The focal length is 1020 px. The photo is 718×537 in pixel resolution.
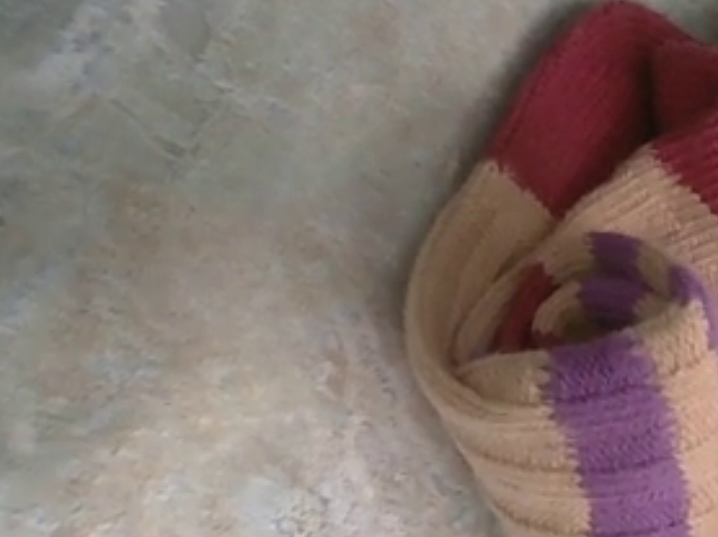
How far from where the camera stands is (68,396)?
0.407ft

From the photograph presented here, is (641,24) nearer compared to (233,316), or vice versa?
(233,316)

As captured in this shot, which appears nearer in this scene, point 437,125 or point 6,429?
point 6,429

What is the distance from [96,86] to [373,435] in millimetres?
61

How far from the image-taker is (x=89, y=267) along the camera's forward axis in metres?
0.124

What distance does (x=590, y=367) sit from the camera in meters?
0.124

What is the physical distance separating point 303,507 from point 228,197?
44 mm

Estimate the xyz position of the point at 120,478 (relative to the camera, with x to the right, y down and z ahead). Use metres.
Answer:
(-0.028, 0.026, 0.129)

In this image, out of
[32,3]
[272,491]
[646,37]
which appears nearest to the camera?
[32,3]

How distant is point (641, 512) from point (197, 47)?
81mm

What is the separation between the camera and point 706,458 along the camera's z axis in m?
0.126

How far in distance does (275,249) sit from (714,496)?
2.63 inches

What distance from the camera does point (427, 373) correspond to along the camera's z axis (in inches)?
5.51

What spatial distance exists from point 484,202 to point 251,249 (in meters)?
0.036

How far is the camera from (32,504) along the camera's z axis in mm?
123

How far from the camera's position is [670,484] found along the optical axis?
0.125m

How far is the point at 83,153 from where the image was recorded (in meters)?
0.122

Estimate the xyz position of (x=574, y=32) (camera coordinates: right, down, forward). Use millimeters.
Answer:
(34, -37, 155)

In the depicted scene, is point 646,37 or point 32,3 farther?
point 646,37

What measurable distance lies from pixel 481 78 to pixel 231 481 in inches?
2.70

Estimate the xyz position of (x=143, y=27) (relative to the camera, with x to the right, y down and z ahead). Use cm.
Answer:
(-2.5, -2.8, 12.4)

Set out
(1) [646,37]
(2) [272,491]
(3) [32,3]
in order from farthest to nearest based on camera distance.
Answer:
(1) [646,37] → (2) [272,491] → (3) [32,3]

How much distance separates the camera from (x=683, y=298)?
0.412ft
